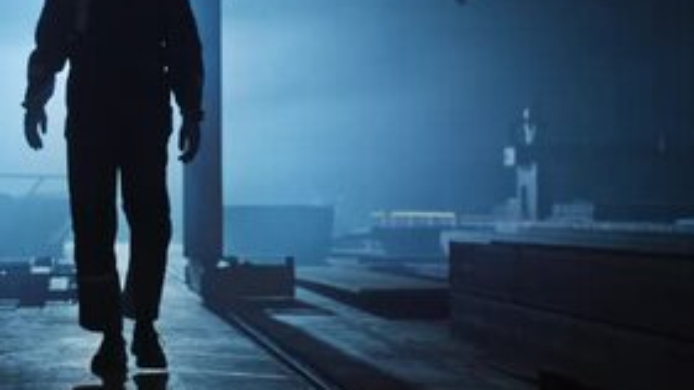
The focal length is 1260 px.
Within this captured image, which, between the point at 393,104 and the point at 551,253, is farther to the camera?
the point at 393,104

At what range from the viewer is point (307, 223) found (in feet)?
57.6

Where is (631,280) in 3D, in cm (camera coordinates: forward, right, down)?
(342, 73, 22)

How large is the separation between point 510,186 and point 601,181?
580cm

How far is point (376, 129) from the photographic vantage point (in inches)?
926

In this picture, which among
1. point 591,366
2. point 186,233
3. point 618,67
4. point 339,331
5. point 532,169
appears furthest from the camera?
point 618,67

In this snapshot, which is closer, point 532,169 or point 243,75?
point 532,169

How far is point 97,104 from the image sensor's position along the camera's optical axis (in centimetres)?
369

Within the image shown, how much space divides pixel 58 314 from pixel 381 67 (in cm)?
1701

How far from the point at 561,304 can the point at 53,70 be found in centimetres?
173

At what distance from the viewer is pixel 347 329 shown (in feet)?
19.3

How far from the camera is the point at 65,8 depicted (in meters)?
3.75

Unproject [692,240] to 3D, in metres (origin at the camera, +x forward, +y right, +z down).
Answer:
(8.10, 2.09, 0.27)

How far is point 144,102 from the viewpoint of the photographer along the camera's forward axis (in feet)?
12.3

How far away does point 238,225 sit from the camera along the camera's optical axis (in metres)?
17.5

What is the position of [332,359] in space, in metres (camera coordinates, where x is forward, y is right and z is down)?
(4.50, -0.06, 0.58)

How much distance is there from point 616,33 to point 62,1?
20.2m

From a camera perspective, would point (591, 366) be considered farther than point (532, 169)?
No

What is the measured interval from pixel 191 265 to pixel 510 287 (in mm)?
4652

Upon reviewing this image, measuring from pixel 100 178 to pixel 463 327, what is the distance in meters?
2.21

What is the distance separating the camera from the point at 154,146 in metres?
3.75

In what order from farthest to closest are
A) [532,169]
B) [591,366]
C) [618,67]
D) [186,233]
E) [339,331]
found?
1. [618,67]
2. [532,169]
3. [186,233]
4. [339,331]
5. [591,366]

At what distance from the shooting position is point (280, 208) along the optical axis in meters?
17.3
